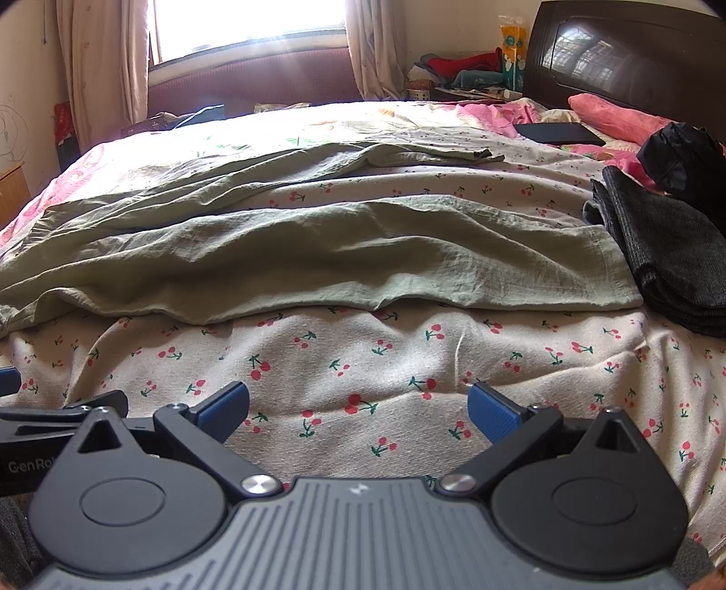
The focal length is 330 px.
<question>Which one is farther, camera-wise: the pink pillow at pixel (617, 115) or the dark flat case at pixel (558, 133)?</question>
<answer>the dark flat case</answer>
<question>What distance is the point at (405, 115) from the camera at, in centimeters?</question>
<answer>Looks like 68.9 centimeters.</answer>
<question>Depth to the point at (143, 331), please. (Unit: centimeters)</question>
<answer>Somewhere near 22.3 centimeters.</answer>
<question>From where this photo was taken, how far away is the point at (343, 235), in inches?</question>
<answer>That's 10.7 inches.</answer>
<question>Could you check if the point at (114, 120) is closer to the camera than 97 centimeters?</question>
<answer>No</answer>
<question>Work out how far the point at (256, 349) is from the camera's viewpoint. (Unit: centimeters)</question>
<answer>It's 20.1 centimeters away.</answer>
